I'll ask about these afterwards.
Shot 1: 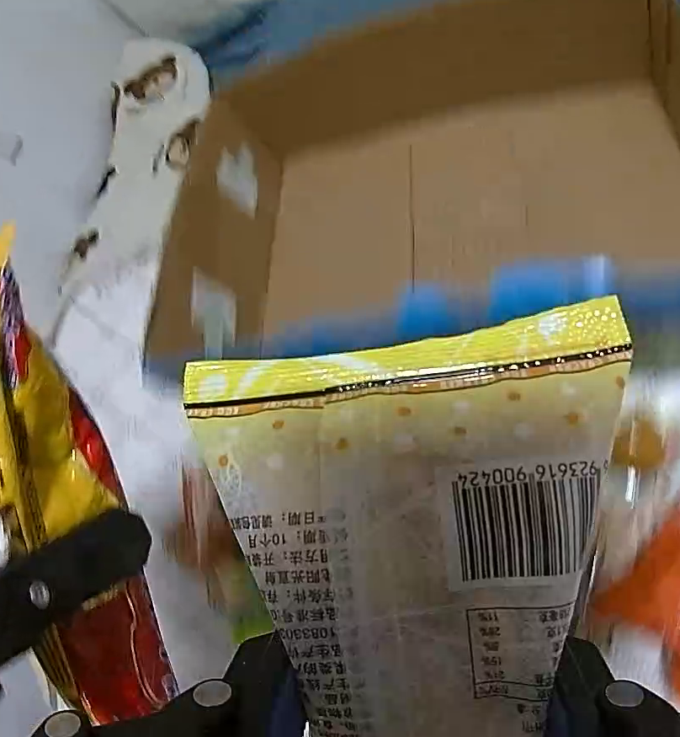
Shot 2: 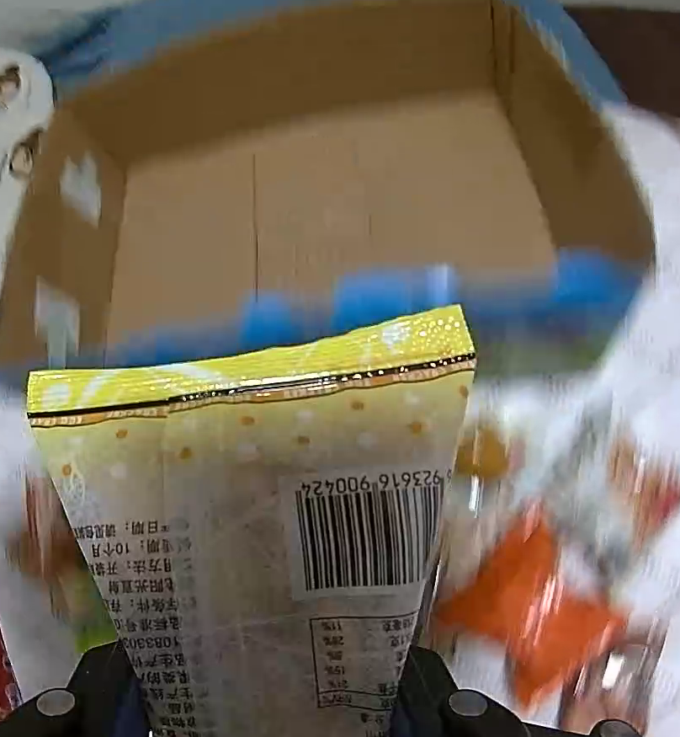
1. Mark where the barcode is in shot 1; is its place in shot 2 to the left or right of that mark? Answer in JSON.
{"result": "left"}
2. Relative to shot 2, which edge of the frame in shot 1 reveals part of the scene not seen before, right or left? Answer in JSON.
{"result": "left"}
